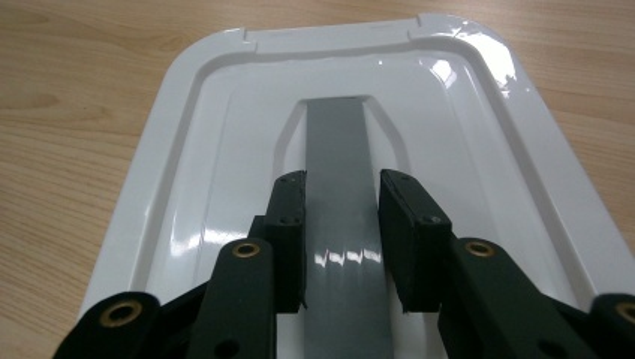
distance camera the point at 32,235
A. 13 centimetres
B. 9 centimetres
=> A. 13 centimetres
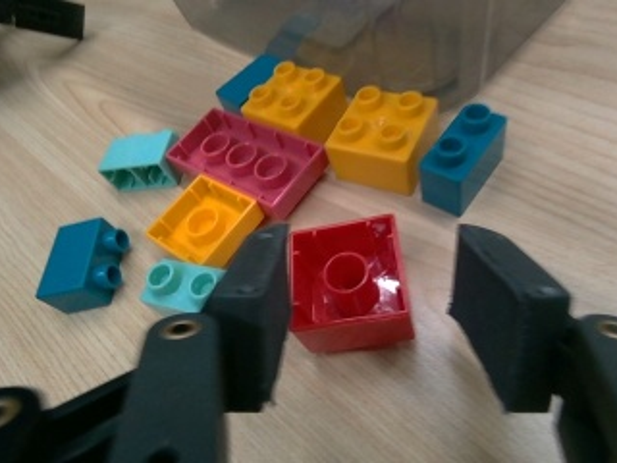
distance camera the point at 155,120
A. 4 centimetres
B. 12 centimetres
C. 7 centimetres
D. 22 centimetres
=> D. 22 centimetres
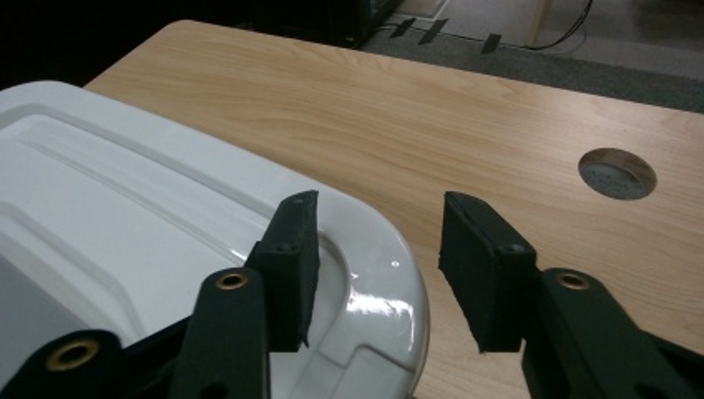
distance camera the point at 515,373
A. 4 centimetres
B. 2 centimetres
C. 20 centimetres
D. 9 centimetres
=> C. 20 centimetres
